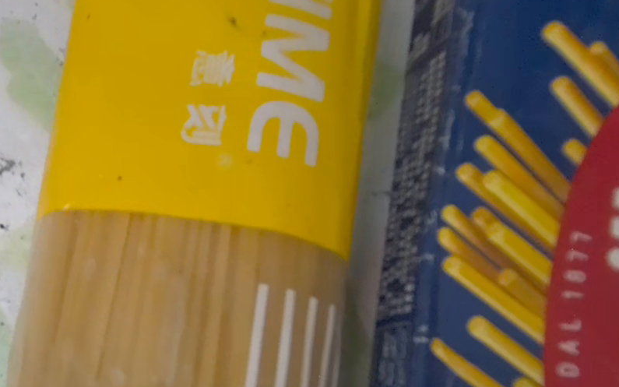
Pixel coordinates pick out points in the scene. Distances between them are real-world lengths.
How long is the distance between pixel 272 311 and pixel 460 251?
0.038 m

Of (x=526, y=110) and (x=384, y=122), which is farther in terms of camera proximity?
(x=384, y=122)

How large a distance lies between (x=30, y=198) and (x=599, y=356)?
132 millimetres

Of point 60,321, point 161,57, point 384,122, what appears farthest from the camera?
point 384,122

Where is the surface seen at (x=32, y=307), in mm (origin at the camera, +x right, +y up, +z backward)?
(-60, -23, -103)

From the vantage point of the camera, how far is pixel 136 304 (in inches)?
3.92

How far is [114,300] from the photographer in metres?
0.100

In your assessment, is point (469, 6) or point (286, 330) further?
point (469, 6)

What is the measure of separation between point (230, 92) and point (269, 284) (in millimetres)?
41

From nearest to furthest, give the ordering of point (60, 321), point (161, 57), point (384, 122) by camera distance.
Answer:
point (60, 321) < point (161, 57) < point (384, 122)

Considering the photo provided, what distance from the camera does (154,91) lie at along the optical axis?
0.118 m

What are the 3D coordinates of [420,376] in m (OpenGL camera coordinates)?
(0.020, -0.034, -0.110)

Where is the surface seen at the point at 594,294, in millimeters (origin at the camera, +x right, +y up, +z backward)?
(48, -18, -113)

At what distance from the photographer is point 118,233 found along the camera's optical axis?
0.105 m

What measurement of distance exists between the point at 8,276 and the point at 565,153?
0.129 m

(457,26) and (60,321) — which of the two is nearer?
(60,321)

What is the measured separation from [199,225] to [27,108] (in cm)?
7.7

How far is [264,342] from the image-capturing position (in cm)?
10.3

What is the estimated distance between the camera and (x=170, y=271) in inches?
4.06

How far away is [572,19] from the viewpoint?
132 mm

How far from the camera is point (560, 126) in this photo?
0.408 ft

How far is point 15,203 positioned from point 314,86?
0.278 feet

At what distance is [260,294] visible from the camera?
0.106 meters
